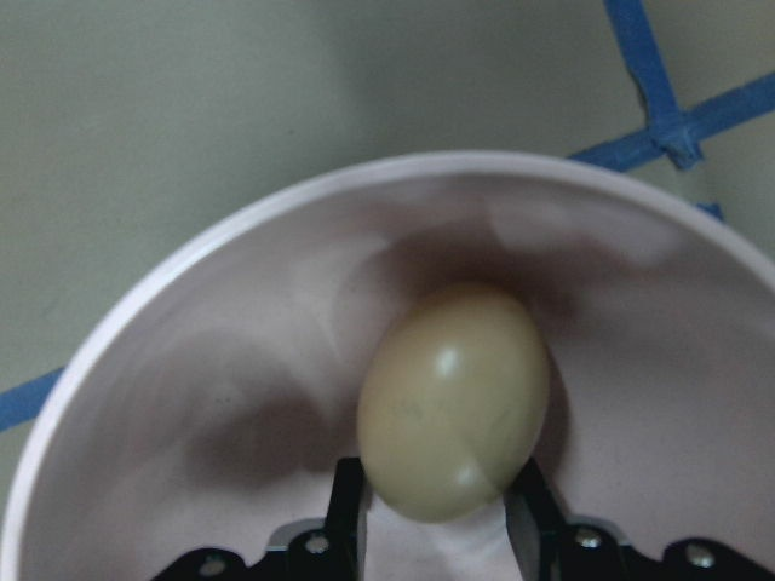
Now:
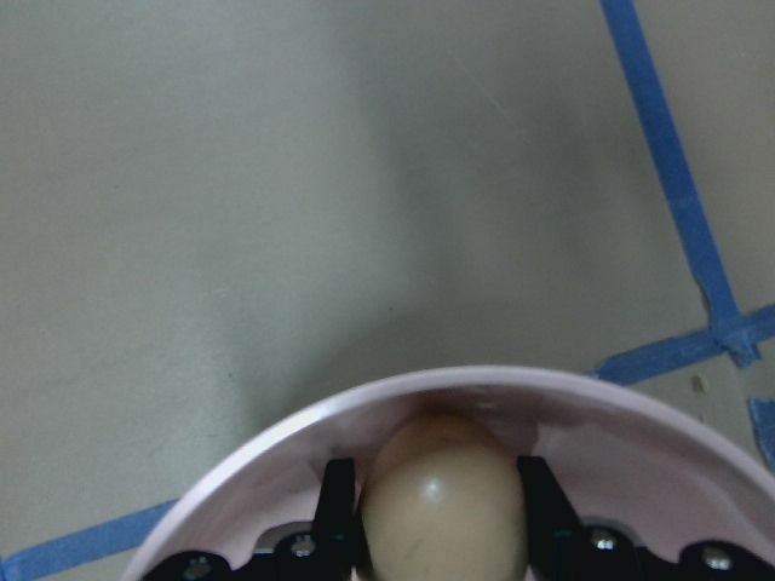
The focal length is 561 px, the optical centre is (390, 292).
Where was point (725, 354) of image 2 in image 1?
[665, 156]
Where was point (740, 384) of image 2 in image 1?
[681, 188]
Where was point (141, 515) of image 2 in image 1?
[42, 380]
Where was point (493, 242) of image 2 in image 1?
[401, 45]
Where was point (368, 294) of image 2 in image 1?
[264, 117]
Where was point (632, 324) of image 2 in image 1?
[562, 130]
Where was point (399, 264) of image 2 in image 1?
[295, 79]
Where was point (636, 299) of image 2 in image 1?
[565, 101]
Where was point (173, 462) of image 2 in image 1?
[69, 322]
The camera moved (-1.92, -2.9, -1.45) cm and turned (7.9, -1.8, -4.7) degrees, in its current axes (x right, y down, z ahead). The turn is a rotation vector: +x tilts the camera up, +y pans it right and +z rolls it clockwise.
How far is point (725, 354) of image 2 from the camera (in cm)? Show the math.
In image 1: (665, 156)
Lens distortion: small
With the camera's turn undone = (665, 156) rotated by (-7.9, 1.8, 4.7) degrees = (688, 258)
Disparity in y = 258 - 354 = -96 px
Pixels from centre = 258 - 292 = -34 px
Depth = (focal length * move down - pixels from centre * move ahead) / disparity = (561 * (-2.9) - (-34) * (-1.45)) / (-96) = (-1626.9 - 49.3) / (-96) = -1676.2 / (-96) = 17.5 cm
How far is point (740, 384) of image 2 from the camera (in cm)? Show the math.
In image 1: (681, 188)
Lens distortion: small
With the camera's turn undone = (681, 188) rotated by (-7.9, 1.8, 4.7) degrees = (704, 290)
Disparity in y = 290 - 384 = -94 px
Pixels from centre = 290 - 292 = -2 px
Depth = (focal length * move down - pixels from centre * move ahead) / disparity = (561 * (-2.9) - (-2) * (-1.45)) / (-94) = (-1626.9 - 2.9) / (-94) = -1629.8 / (-94) = 17.3 cm
